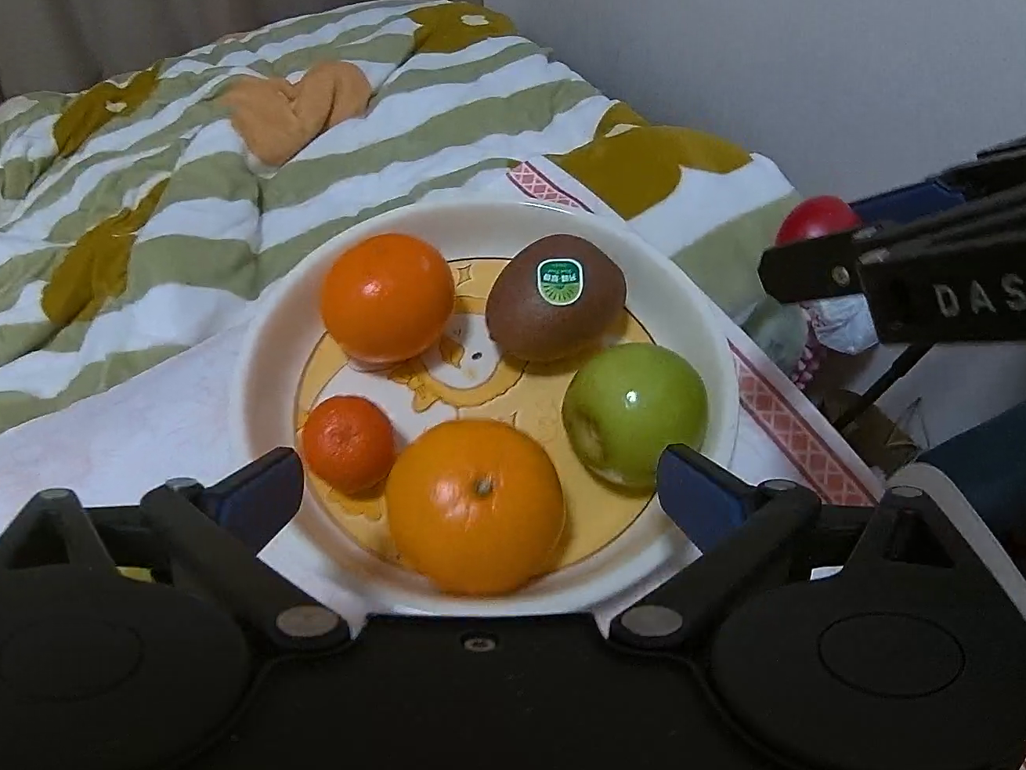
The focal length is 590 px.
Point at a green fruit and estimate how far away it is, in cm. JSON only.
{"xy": [637, 398], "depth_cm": 19.0}
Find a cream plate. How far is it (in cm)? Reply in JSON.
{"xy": [315, 554], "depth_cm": 17.4}
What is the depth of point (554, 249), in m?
0.243
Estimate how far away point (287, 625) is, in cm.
6.0
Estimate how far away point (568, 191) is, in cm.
34.3
